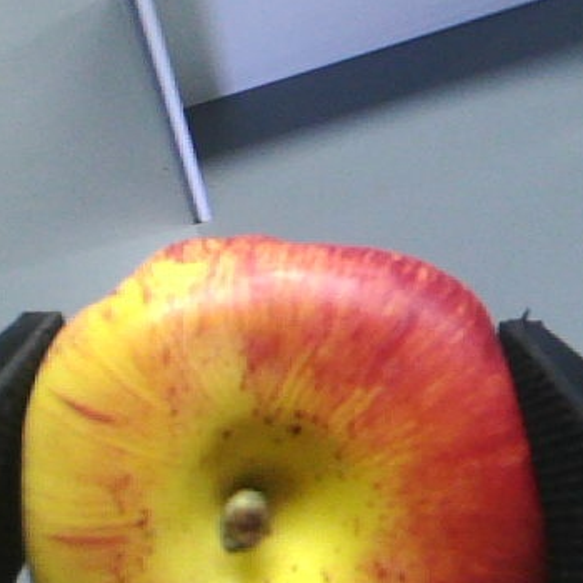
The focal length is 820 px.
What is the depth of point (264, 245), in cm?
10.0
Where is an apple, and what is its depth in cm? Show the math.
Position in the image: (275, 417)
Opposite edges: (27, 416), (520, 416)
Apparent size = 520 - 27 = 493 px
Real size: about 5.5 cm
Distance = focal length * real size / apparent size = 820 * 5.5 / 493 = 9.1 cm
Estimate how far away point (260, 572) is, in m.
0.088
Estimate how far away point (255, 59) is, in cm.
173.7
